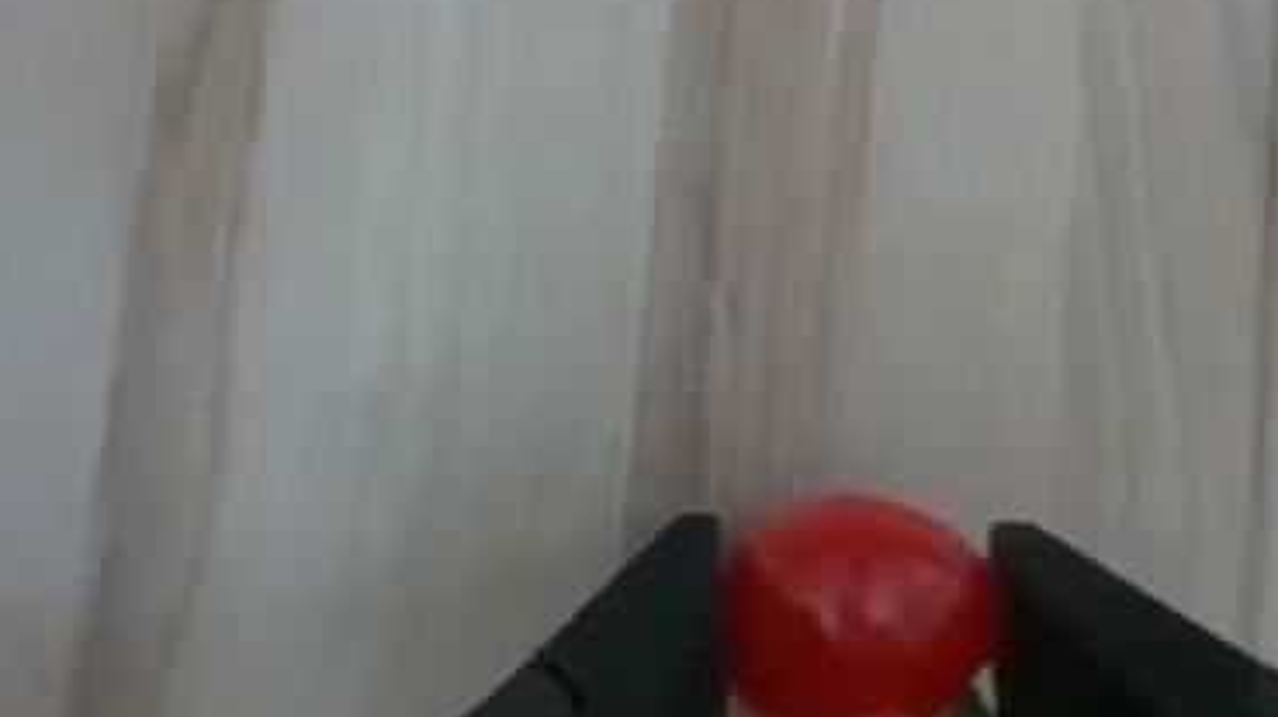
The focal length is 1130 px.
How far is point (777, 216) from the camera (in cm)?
11.1
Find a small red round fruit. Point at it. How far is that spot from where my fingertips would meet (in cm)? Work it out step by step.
Where the fingertips would meet: at (878, 584), depth ≈ 11.0 cm
Small red round fruit: at (857, 632), depth ≈ 9.4 cm
Forward = object depth - fingertip depth = 9.4 - 11.0 = -1.6 cm
Right of the fingertips ≈ -0.3 cm
Down from the fingertips ≈ 0.1 cm
Total distance = √(forward² + right² + down²) = √((-1.6)² + (-0.3)² + 0.1²) = 1.6 cm
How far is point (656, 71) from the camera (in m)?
0.109
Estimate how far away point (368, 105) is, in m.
0.103
